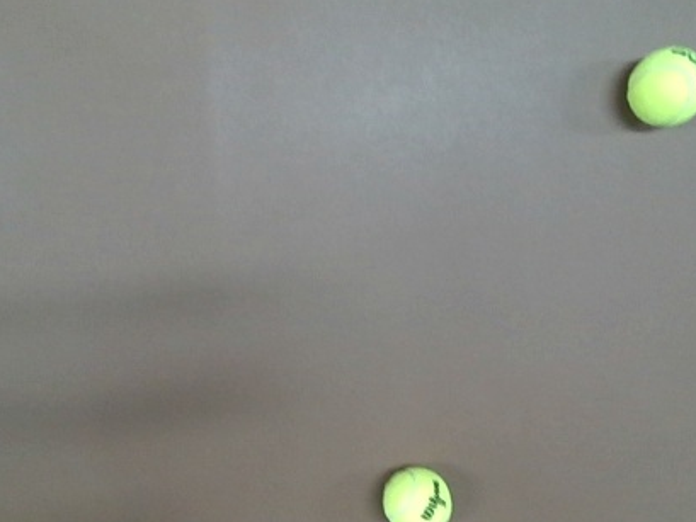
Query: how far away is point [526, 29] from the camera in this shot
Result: Point [526, 29] lies at roughly 62.4 cm from the camera.
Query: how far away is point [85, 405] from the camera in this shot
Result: Point [85, 405] lies at roughly 63.8 cm from the camera.
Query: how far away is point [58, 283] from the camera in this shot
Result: Point [58, 283] lies at roughly 62.0 cm from the camera.
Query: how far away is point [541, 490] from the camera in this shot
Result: Point [541, 490] lies at roughly 69.1 cm from the camera.
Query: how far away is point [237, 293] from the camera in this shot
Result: Point [237, 293] lies at roughly 63.6 cm from the camera.
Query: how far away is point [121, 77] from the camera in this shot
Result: Point [121, 77] lies at roughly 60.0 cm from the camera.
